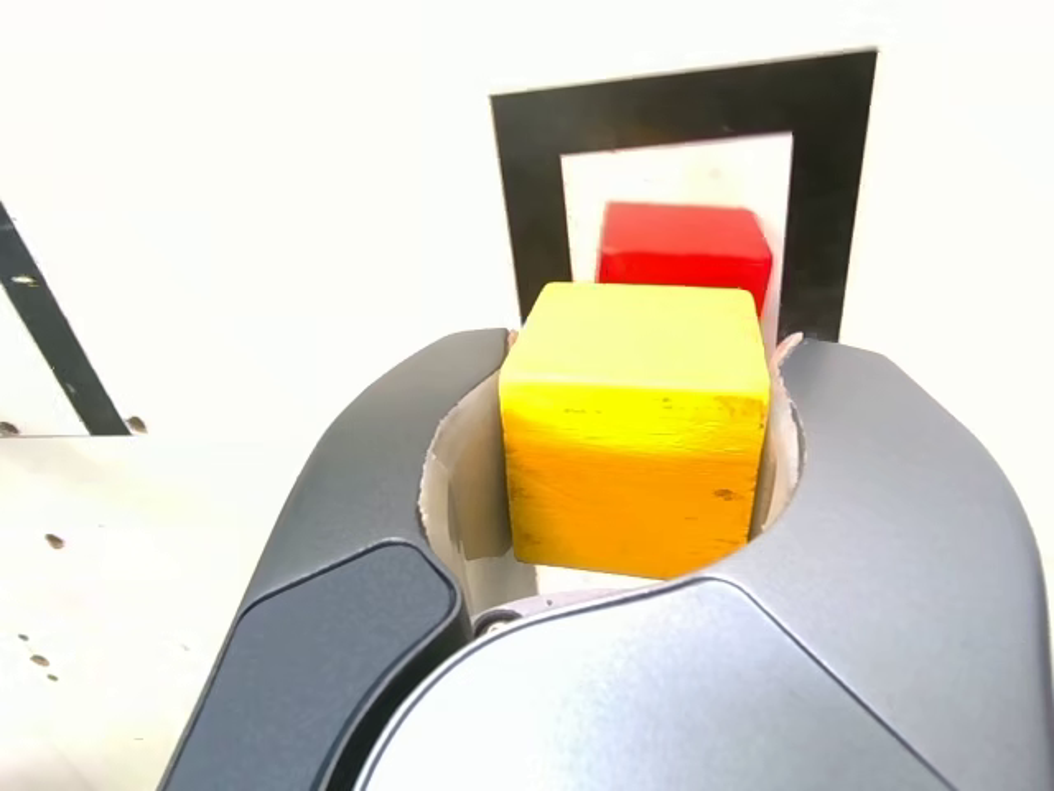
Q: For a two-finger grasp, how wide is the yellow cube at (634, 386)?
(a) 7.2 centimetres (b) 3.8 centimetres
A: b
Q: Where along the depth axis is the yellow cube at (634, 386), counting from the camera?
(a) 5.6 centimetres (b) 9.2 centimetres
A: b
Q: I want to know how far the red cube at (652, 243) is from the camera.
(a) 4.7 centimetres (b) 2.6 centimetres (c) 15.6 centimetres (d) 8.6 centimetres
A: c
